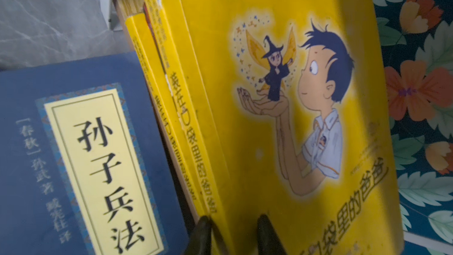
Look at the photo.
Toward the top yellow book at pixel 266,34: must the navy book at pixel 57,216 shift left or right in the frame?
right
Would the fingertips undershoot the level of the top yellow book at pixel 266,34 were the gripper moved 2 cm forward along its axis? Yes or no?
yes
